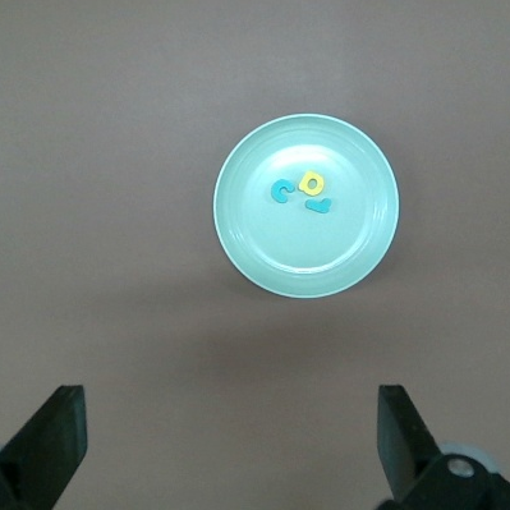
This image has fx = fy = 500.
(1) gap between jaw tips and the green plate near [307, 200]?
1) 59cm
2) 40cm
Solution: 2
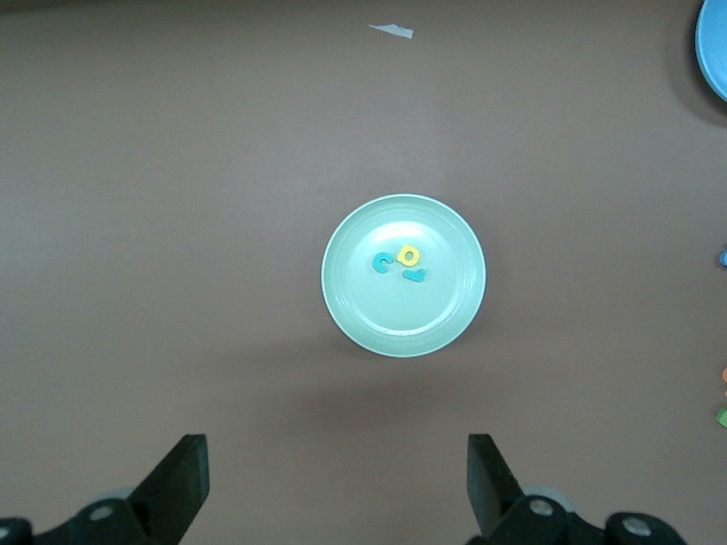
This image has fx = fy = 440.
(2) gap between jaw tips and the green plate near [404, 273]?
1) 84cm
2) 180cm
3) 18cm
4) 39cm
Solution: 4
